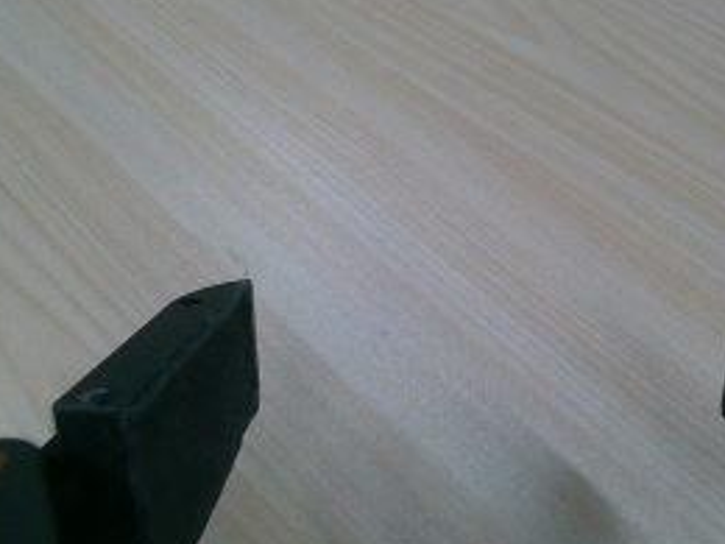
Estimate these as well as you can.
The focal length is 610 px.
Q1. From the camera's point of view, how much farther is point column 695, row 107 than point column 310, row 408? Give it in millimeters. A rough figure will do. Just the number.
A1. 58

Q2. From the camera's point of view, how much farther is point column 165, row 143 than point column 634, row 355? Give it in millimeters. A rough figure will do. Just the number.
A2. 29

Q3. From the camera's point of view, how much farther is point column 249, row 93 than point column 469, row 506? Give it in millimeters. A rough figure will do. Just the number.
A3. 60

Q4. From the camera's point of view, is point column 271, row 492 more than 200 mm away? True or false?
A4. False

Q5. Point column 249, row 93 and point column 165, row 143: distance? Give it in millimeters. A rough figure will do. Just the number.
A5. 28

Q6. how far apart point column 469, row 506 and point column 634, row 355
Give it in millimeters. A rough figure will do. Just the number.
A6. 52

Q7. Distance from point column 695, row 107 to point column 310, row 408? Give it in millimeters. A rough figure will do. Just the number.
A7. 153

